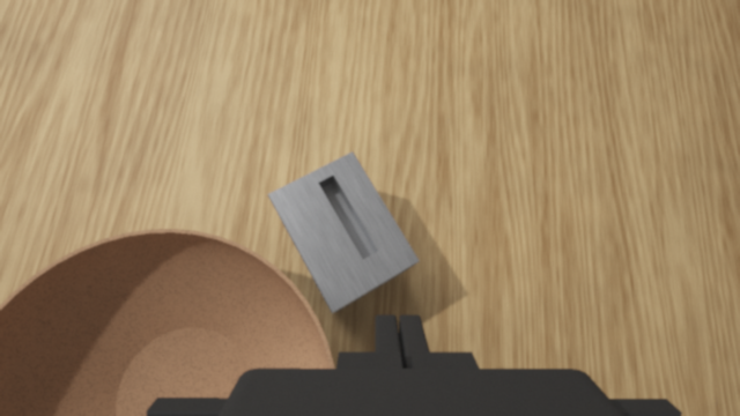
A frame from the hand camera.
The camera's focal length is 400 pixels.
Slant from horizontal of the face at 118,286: 43°
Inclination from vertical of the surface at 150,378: 90°
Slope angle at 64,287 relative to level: 62°
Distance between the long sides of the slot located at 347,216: 10 mm
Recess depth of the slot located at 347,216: 12 mm
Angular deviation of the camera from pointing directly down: 16°
